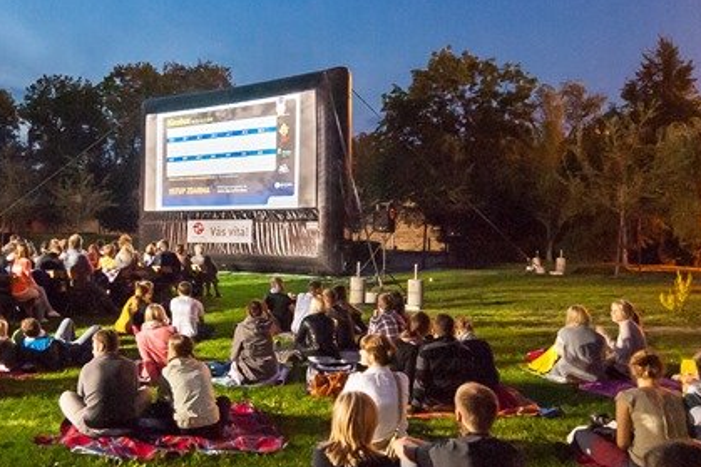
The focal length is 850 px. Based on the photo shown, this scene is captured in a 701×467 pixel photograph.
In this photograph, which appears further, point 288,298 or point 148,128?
point 148,128

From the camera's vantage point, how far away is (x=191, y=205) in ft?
62.5

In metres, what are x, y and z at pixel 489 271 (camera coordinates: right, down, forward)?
(5.02, 1.40, 32.16)

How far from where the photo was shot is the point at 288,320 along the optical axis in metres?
12.7

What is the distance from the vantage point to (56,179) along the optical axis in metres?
45.0

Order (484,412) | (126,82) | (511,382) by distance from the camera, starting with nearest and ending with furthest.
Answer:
(484,412) → (511,382) → (126,82)

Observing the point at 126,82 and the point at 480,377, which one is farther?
the point at 126,82

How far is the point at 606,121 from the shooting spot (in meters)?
35.1

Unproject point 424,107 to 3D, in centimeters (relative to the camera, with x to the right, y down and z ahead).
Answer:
(318, -566, 3856)

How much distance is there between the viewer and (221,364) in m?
10.1

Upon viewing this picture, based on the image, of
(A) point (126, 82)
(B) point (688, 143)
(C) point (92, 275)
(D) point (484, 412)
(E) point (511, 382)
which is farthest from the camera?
(A) point (126, 82)

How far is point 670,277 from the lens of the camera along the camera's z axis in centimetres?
2858

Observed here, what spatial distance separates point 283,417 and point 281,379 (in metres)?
1.57

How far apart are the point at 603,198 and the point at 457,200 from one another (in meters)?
5.94

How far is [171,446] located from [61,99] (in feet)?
154

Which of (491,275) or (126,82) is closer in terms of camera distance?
(491,275)

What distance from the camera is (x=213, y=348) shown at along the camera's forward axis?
11.5 m

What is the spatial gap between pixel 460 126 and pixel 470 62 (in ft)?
9.35

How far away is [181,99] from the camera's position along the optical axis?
63.6ft

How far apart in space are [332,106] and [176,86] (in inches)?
1478

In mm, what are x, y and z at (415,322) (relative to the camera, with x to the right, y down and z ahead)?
(627, 887, 8676)

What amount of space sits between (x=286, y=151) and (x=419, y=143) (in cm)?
2166

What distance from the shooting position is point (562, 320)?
49.7 ft
